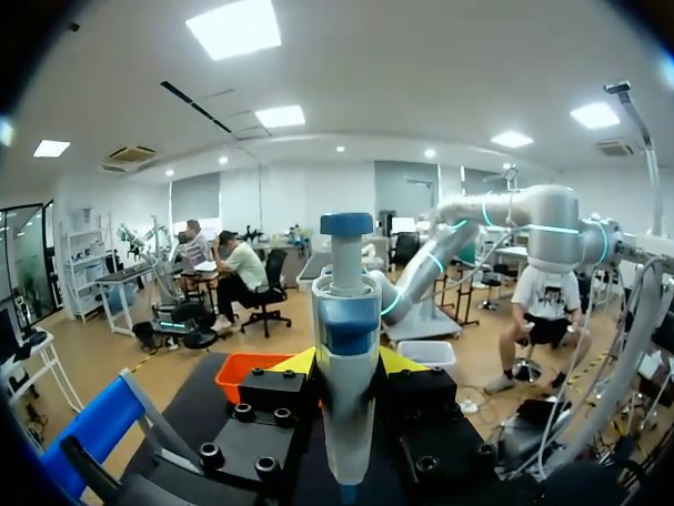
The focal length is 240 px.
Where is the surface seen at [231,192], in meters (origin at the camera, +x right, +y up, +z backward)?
(-2.541, 1.467, -5.154)

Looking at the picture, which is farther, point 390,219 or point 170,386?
point 390,219

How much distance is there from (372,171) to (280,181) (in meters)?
2.124

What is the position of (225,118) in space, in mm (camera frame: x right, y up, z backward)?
(-1455, 1765, -2461)

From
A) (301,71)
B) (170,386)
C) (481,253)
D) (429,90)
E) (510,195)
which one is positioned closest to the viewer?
(510,195)

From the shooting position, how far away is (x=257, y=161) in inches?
184.47

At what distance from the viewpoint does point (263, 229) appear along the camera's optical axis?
5270 mm

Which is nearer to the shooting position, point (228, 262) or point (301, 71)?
point (301, 71)

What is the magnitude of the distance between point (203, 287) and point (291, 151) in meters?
2.925

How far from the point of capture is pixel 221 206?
518.9 cm

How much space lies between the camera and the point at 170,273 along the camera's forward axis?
2428 mm

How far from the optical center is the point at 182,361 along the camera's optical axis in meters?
1.758

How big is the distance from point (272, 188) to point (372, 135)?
2652mm

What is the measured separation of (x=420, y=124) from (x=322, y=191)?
106.85 inches

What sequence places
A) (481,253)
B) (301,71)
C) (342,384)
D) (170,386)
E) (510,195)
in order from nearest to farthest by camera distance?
(342,384), (510,195), (170,386), (301,71), (481,253)

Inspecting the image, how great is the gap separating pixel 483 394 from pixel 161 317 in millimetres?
3269

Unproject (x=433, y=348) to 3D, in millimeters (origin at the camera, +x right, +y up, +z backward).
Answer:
(756, -752, -1632)

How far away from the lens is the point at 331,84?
6.608 feet

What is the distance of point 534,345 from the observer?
52.11 inches

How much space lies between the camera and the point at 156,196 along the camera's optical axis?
4694 millimetres

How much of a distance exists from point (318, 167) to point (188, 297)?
387.1 cm

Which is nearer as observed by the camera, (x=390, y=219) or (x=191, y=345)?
(x=191, y=345)

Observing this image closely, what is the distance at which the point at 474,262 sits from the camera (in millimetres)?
2266
